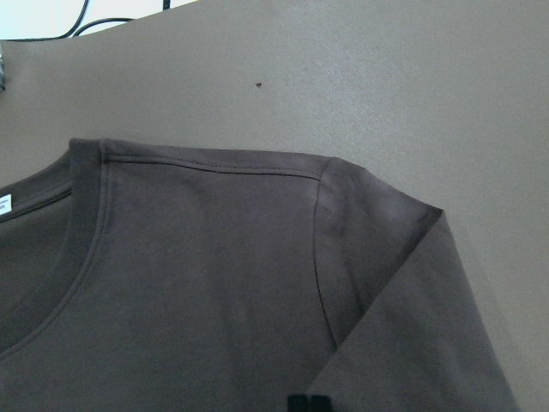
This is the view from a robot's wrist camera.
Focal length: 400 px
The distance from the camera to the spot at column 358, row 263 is 205 mm.
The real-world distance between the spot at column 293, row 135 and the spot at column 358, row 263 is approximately 84 mm.
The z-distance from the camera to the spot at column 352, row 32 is 254 mm.
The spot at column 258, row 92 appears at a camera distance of 247 mm.
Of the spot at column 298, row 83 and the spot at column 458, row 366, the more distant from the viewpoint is the spot at column 298, row 83.
